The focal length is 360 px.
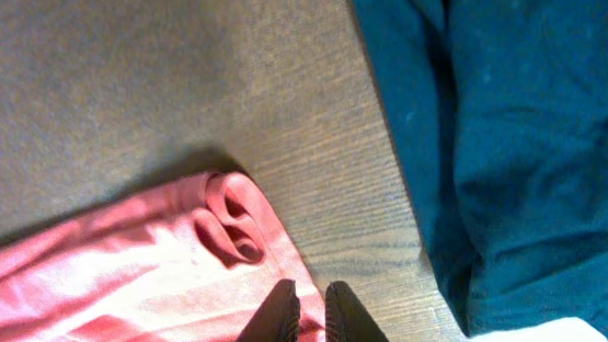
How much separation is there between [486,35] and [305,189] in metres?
0.10

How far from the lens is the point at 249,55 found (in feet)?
0.49

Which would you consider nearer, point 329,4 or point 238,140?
point 329,4

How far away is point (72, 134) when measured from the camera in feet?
0.59

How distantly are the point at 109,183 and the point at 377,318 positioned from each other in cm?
15.7

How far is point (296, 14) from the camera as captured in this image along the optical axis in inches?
5.59

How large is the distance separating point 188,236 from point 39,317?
129mm

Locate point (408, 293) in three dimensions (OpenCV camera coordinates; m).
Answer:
(0.053, 0.062, 0.179)

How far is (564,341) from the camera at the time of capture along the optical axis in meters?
0.17

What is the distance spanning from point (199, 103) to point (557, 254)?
0.519 ft

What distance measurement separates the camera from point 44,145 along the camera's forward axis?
0.603ft

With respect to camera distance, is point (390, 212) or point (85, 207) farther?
point (85, 207)

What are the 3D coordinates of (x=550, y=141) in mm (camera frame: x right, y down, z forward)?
(88, -10, 125)

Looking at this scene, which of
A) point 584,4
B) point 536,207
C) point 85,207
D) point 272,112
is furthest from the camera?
point 85,207

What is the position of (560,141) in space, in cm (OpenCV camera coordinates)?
(9.1, -1.0, 12.4)

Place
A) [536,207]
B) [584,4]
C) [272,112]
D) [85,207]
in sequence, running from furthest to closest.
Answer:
[85,207], [272,112], [536,207], [584,4]

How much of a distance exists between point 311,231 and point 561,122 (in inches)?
4.41

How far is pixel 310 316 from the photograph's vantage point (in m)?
0.19

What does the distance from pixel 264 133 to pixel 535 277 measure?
0.12 metres

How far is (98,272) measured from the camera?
195 millimetres

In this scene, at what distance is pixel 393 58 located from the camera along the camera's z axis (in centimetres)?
13.5

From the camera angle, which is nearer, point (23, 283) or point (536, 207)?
point (536, 207)

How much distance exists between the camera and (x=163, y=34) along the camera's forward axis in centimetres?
15.4
